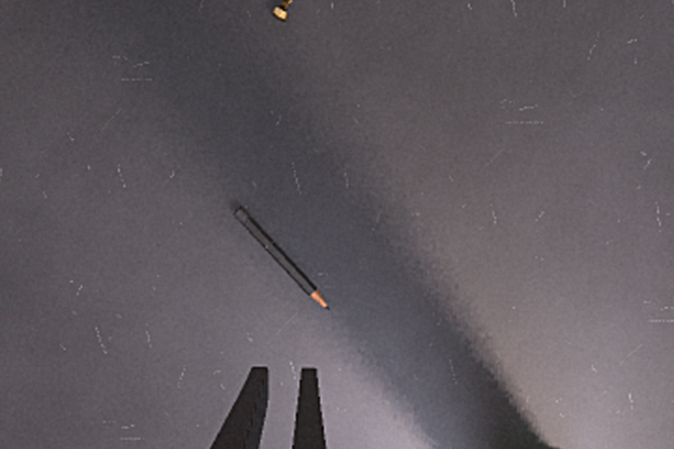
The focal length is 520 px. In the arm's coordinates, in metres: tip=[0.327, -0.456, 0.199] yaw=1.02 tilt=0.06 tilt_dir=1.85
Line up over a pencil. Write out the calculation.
Pencil: pixel (279, 255)
Spot straight below the gripper: (296, 255)
Gap right in the image ≈ -0.011 m
Gap up in the image ≈ 0.001 m
Image right, in the arm's axes = (cos(yaw), sin(yaw)) = (cos(1.02), sin(1.02)) = (0.523, 0.852)
Image up, in the arm's axes = (-sin(yaw), cos(yaw)) = (-0.852, 0.523)
Move = gap right × image right + gap up × image up = -0.011 × (0.523, 0.852) + 0.001 × (-0.852, 0.523) = (-0.007, -0.009) m
Goal = tip + move = (0.327, -0.456) + (-0.007, -0.009) = (0.320, -0.465) m
Distance to move = √((-0.007)² + (-0.009)²) = 0.011 m
Lined up already (within 0.02 m)? 0.011 < 0.02, so yes
